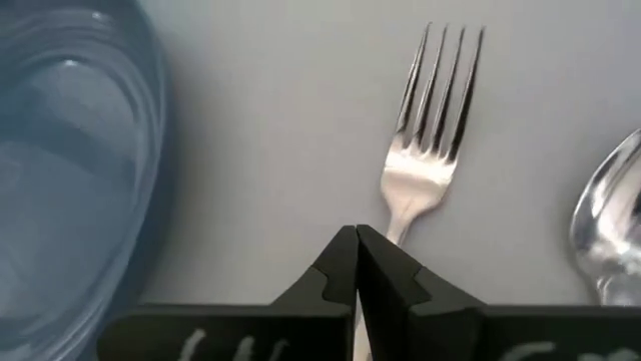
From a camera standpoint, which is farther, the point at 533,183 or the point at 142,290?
the point at 142,290

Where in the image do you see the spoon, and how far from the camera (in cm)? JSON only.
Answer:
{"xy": [612, 236], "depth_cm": 9.9}

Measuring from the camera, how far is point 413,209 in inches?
4.73

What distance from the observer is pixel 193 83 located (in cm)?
17.0

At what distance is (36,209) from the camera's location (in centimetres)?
17.2

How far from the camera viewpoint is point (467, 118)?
0.12 meters

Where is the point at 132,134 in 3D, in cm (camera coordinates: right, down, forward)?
(-9.8, -2.4, 16.7)

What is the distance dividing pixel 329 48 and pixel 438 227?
0.09m

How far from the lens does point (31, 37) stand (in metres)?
0.20

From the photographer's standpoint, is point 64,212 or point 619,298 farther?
point 64,212

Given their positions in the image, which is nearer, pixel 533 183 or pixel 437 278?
pixel 437 278

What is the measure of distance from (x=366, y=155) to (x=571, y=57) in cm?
8.3

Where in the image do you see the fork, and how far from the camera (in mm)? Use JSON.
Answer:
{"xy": [417, 179], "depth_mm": 123}

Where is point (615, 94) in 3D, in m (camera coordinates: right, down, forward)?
(0.101, -0.030, 0.111)

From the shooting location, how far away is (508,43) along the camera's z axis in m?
0.13

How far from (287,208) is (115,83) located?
0.414 ft

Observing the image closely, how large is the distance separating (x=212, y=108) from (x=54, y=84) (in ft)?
0.35

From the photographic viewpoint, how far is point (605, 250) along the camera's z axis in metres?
0.10

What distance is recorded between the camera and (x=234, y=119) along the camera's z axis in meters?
0.16
